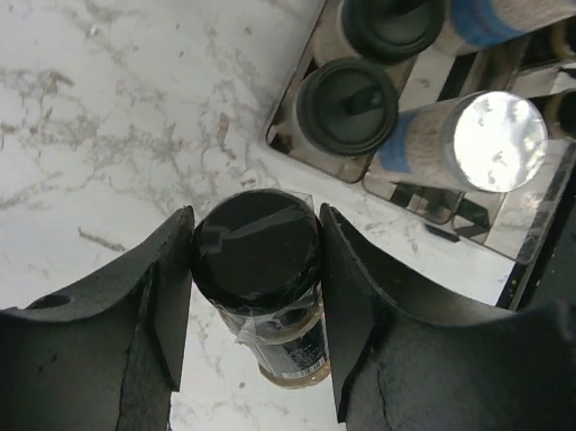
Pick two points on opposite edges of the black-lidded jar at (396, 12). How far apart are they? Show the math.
Physical size ≈ 7.8 cm
Endpoints: (324, 13), (443, 12)
Size in pixels = √((443 - 324)² + (13 - 12)²) = 119 px
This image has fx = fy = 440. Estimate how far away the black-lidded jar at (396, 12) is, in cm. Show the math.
Distance from the camera = focal length × physical size / size in pixels = 440 × 7.8 / 119 = 28.8 cm
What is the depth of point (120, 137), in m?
0.364
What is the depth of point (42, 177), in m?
0.357
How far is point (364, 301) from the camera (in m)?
0.081
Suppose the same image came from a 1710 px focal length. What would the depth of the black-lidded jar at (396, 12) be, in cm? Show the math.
Distance from the camera = focal length × physical size / size in pixels = 1710 × 7.8 / 119 = 112.1 cm
